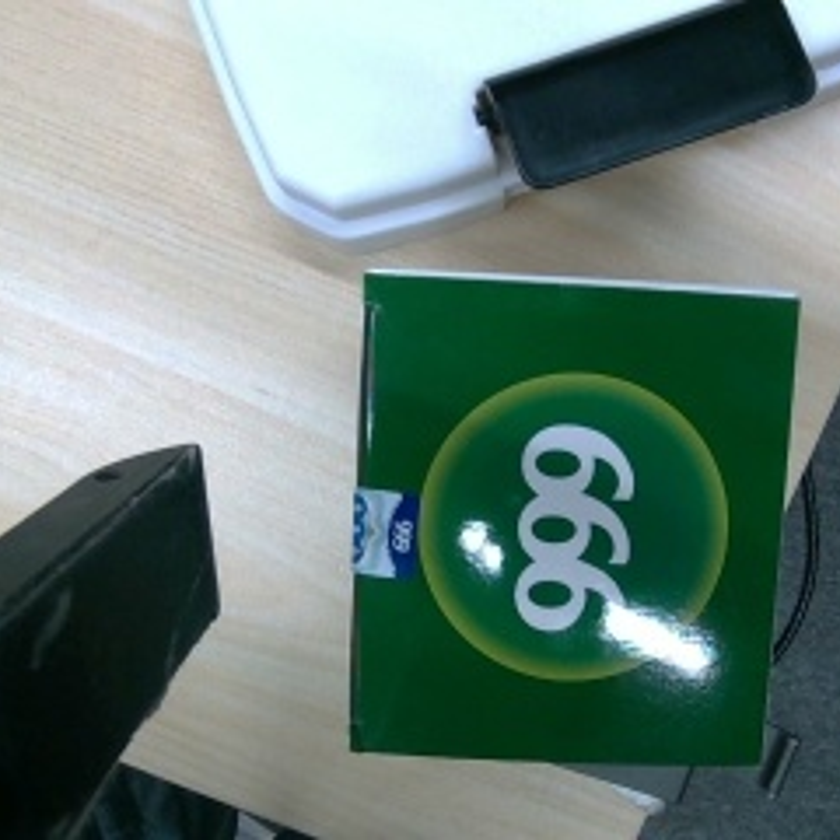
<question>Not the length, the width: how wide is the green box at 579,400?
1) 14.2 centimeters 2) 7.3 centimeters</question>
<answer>2) 7.3 centimeters</answer>
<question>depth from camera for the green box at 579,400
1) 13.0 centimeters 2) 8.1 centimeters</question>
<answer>1) 13.0 centimeters</answer>
